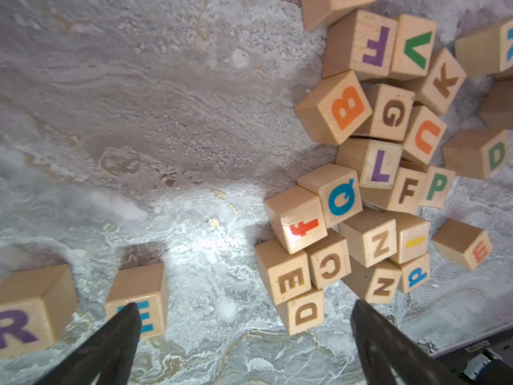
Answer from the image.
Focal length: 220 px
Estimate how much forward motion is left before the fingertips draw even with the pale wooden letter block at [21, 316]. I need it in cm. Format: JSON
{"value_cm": 0.7}
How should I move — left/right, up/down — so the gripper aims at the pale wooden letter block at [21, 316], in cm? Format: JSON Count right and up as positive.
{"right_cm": -11.2, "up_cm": -1.3}
